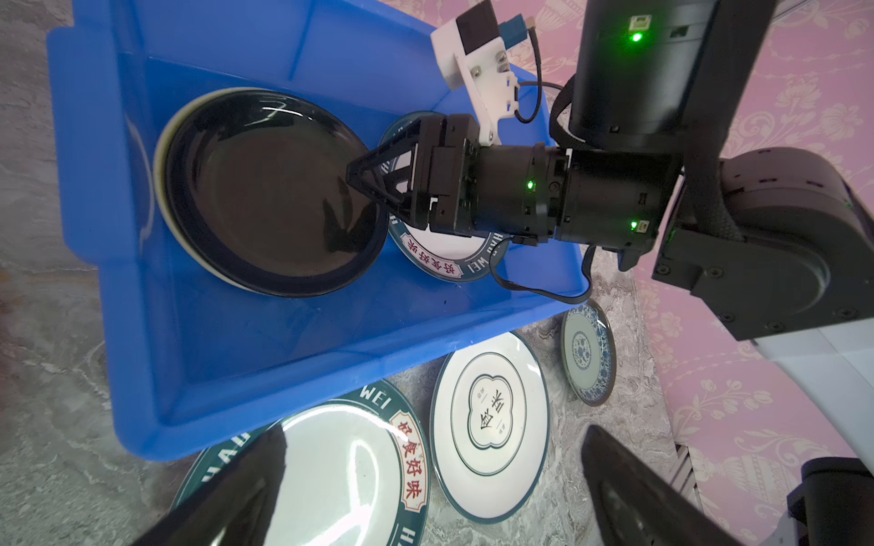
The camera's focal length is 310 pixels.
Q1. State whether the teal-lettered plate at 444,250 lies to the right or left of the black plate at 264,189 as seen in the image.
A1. Right.

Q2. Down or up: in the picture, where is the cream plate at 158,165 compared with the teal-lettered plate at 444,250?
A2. Up.

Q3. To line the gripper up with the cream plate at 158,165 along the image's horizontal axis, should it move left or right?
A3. Left.

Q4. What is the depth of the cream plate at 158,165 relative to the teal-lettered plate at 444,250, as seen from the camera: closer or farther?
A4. Closer.

